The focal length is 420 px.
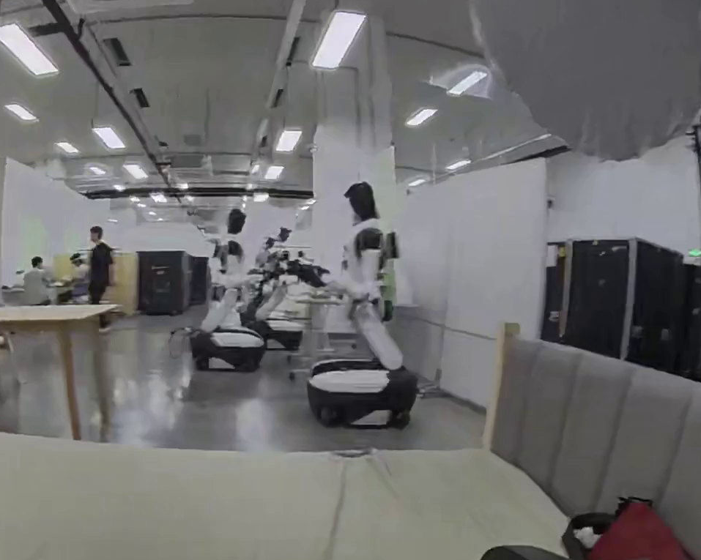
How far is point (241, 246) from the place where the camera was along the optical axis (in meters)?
3.77

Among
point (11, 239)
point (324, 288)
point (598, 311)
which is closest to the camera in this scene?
point (324, 288)

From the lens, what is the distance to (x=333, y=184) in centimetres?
606.1

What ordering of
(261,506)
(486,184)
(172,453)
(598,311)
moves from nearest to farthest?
(261,506) < (172,453) < (486,184) < (598,311)

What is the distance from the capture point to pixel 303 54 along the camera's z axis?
20.761ft

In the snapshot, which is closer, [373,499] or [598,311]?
[373,499]

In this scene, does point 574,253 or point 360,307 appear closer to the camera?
point 360,307

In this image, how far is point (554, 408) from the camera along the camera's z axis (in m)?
0.91

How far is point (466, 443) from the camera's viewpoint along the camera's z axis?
2335mm

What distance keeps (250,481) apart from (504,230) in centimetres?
254.3

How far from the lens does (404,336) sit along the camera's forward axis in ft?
12.98

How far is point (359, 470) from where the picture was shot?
99.0 cm

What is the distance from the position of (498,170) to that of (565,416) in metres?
2.41

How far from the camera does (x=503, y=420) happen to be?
44.23 inches

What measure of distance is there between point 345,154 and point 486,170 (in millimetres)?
3364

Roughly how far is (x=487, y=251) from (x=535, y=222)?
475mm

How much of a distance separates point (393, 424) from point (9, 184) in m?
6.91

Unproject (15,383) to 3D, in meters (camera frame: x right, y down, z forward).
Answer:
(-2.688, 0.767, 2.515)

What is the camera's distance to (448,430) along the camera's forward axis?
2.57 metres

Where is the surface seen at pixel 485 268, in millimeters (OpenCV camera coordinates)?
(1001, -108, 3037)

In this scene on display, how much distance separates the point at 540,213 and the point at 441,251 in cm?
108.0

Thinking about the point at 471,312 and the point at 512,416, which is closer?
the point at 512,416

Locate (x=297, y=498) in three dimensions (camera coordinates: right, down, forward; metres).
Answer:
(-0.098, 0.471, 0.814)
